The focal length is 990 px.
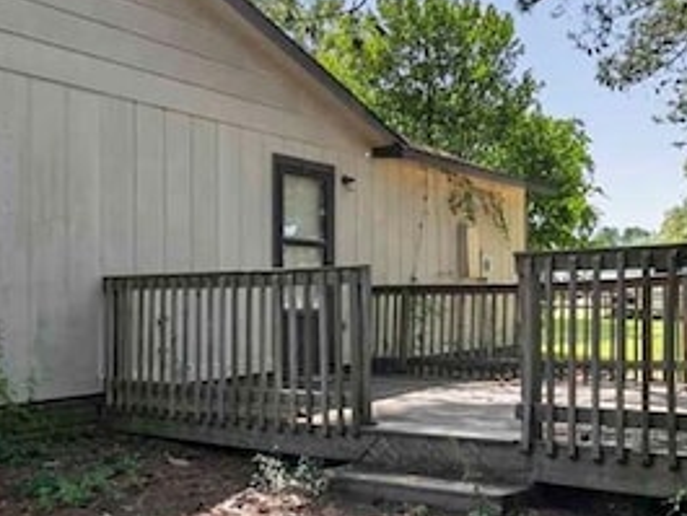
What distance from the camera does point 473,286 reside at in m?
10.6

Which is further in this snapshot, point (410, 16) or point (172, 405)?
point (410, 16)

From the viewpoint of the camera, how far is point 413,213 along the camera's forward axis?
43.8ft

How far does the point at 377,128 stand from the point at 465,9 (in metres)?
9.58

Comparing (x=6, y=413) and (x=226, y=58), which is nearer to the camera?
(x=6, y=413)

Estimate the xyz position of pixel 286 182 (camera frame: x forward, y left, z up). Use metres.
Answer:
(10.68, 0.60, 0.82)

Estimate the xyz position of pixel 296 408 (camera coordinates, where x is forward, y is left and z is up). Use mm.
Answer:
(6954, 309, -1008)

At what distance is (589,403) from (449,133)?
1561 cm

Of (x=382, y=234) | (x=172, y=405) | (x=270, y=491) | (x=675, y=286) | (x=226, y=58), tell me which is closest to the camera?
(x=675, y=286)

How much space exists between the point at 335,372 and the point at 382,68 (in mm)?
14926

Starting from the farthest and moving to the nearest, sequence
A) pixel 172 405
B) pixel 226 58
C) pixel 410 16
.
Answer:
pixel 410 16
pixel 226 58
pixel 172 405

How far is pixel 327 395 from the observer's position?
6747mm

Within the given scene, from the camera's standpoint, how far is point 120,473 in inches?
274

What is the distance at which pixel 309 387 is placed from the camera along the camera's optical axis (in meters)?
6.86

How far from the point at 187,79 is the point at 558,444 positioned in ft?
17.2

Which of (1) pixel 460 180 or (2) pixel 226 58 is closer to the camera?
(2) pixel 226 58

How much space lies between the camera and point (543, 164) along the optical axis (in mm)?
21269

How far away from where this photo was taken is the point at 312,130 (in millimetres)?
11098

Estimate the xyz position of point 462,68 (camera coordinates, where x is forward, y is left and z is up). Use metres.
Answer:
(20.77, -2.55, 4.04)

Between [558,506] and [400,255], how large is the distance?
7420 millimetres

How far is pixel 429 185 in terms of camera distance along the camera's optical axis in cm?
1375

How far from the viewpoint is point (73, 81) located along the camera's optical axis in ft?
26.6

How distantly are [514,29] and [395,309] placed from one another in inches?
456
